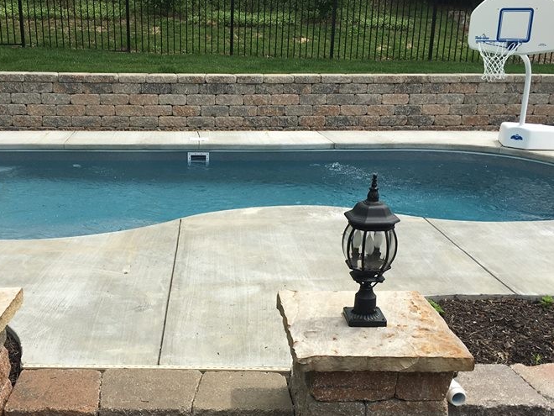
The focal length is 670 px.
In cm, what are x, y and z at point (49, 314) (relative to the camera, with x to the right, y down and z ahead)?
(-142, 67, 410)

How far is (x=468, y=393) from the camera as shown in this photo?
3.03 m

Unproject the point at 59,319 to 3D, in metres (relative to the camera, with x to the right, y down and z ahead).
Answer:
(-1.35, 0.69, 4.04)

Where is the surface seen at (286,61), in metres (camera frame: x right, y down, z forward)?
(0.17, -2.77, 12.97)

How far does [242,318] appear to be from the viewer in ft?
13.8

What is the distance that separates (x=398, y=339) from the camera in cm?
282

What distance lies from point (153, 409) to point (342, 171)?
7.31m

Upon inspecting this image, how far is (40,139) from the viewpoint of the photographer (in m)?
9.84

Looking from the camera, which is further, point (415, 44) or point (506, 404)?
point (415, 44)

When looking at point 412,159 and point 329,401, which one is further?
point 412,159

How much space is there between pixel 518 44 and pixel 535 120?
2.07m

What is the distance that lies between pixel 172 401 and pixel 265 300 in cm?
150

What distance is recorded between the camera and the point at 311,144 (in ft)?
33.5

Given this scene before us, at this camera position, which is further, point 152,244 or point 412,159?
point 412,159

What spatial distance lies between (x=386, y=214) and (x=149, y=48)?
38.2 feet

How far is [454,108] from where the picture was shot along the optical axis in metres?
11.8

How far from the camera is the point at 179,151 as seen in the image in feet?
33.0

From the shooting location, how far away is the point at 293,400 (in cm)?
321

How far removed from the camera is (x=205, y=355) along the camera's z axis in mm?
3716

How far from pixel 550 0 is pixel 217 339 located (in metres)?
8.38

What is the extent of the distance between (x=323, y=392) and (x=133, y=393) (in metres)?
0.97

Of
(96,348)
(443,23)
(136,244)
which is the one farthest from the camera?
(443,23)

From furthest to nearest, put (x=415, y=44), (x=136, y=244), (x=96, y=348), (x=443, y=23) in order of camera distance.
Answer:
(x=443, y=23) → (x=415, y=44) → (x=136, y=244) → (x=96, y=348)
